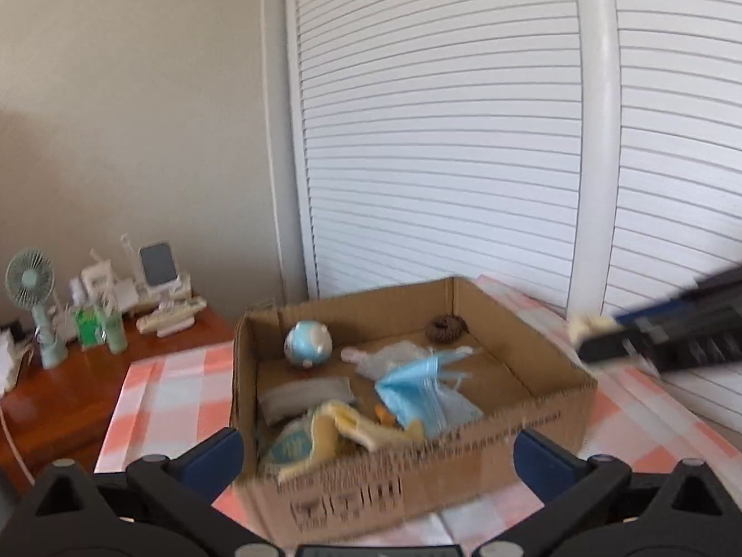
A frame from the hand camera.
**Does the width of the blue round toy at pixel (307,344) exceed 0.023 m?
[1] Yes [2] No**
[1]

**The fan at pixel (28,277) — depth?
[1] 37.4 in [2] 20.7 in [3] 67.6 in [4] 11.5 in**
[2]

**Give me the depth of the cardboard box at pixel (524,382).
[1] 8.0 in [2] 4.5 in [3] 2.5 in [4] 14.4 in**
[4]

